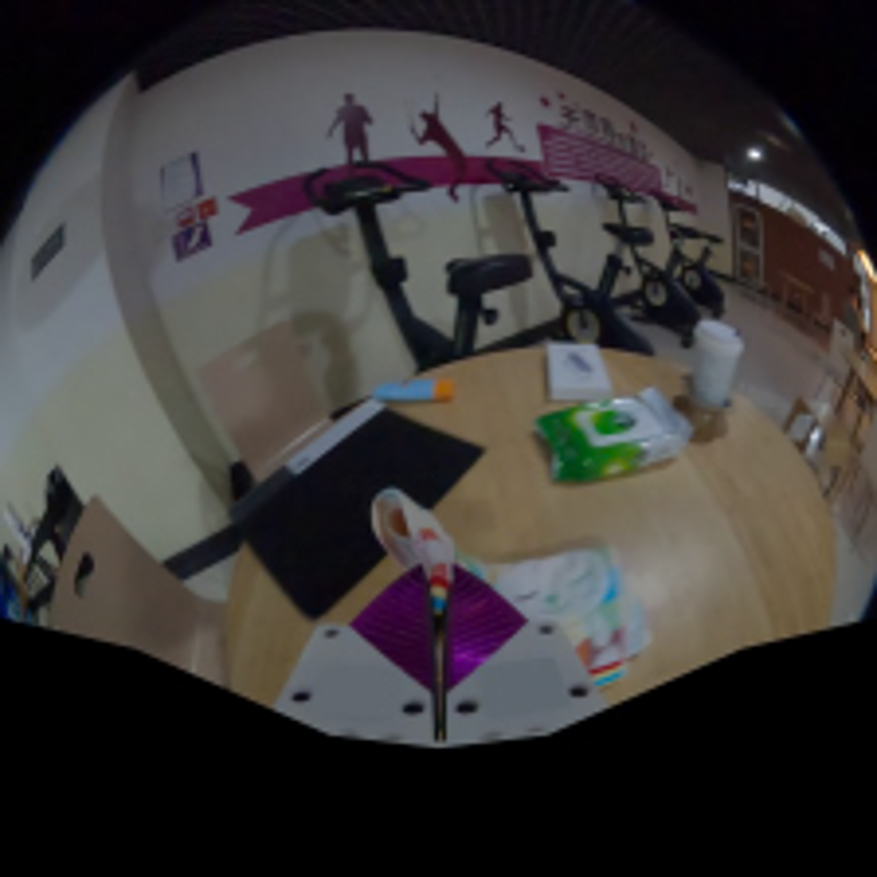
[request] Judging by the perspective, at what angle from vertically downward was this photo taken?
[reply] 52°
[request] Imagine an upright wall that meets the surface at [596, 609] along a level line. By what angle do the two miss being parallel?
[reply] 86°
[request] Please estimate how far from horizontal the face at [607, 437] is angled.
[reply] 8°
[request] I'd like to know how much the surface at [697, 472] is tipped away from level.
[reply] 0°
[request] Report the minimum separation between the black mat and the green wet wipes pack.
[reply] 8.2 cm
